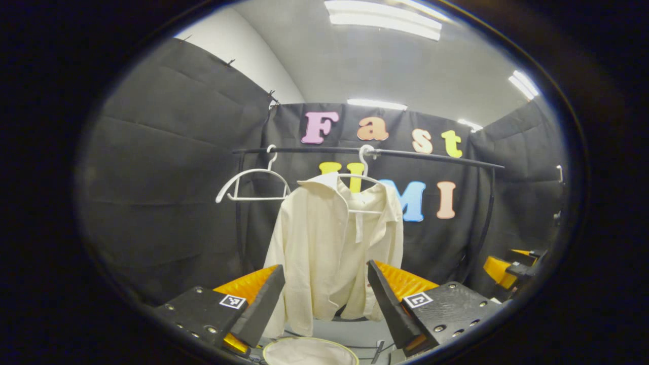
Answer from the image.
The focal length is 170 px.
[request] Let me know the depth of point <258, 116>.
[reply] 126.7 cm
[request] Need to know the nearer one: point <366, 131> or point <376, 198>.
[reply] Point <376, 198>
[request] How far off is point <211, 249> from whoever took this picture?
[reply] 79.8 cm
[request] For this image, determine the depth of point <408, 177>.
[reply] 100.2 cm
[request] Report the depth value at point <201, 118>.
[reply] 72.3 cm
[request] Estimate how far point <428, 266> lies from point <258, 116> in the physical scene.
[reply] 200.6 cm
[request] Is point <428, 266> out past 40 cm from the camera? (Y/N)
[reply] Y
